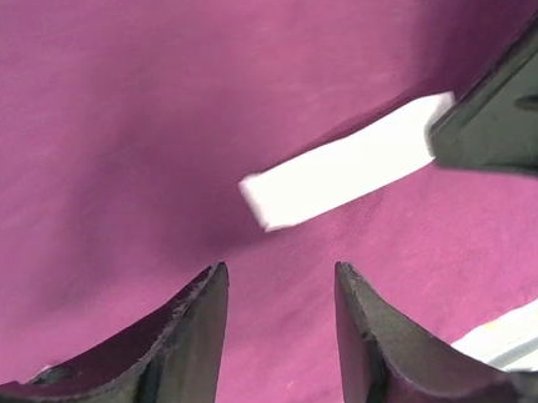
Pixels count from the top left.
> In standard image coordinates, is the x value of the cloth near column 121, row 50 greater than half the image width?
no
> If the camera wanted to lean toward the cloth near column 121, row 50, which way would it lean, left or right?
left
